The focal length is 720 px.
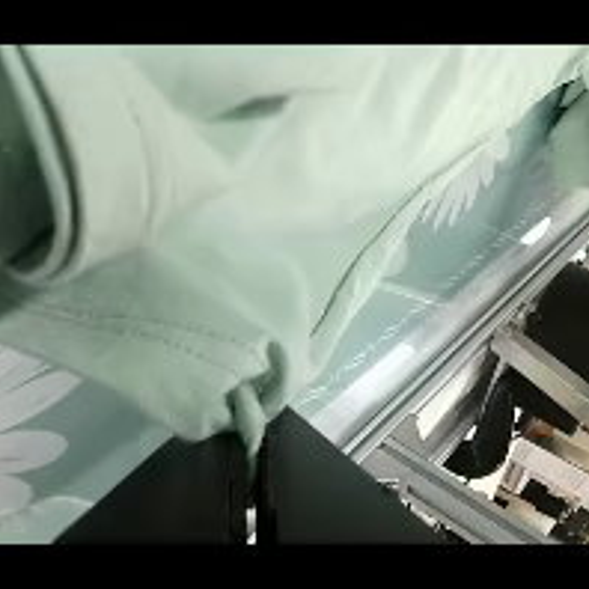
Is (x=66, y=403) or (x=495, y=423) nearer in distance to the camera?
(x=66, y=403)

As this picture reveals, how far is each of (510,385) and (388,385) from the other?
0.812ft

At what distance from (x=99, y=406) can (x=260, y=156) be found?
0.10 m

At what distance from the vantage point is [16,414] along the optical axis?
0.20m

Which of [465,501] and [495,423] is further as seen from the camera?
[495,423]

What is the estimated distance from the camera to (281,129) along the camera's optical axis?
24.2 cm

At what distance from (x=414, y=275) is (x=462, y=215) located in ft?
0.16

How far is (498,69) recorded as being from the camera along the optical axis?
1.162 feet

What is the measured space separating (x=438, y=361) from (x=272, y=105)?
32.1 centimetres

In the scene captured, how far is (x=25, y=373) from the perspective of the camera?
0.19 metres

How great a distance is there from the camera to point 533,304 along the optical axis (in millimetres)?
611

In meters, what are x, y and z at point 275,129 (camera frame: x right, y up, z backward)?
(-0.006, 0.055, -0.240)

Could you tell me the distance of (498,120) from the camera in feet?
1.24

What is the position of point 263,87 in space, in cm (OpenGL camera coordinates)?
(-1.0, 6.4, -22.1)

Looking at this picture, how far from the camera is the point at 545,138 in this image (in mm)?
474

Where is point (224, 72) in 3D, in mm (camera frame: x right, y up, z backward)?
(-20, 64, -205)

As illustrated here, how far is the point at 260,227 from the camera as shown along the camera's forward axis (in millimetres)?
255

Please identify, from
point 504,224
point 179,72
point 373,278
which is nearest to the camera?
point 179,72

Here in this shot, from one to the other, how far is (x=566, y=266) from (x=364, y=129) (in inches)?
15.96

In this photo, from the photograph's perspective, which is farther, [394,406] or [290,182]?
[394,406]

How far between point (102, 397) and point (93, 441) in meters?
0.02

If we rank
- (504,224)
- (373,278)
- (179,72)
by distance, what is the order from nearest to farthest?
(179,72) → (373,278) → (504,224)

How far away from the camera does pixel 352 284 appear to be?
1.085 feet
